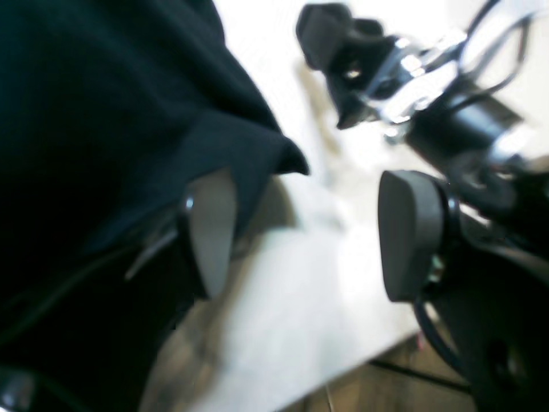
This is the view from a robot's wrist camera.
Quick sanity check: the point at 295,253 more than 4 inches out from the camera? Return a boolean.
true
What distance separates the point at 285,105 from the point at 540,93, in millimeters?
approx. 543 millimeters
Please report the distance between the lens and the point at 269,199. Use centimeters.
approx. 21 centimeters
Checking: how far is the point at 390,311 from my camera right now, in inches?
approx. 9 inches
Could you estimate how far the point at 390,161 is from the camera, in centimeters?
approx. 27 centimeters
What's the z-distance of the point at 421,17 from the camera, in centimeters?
approx. 33 centimeters
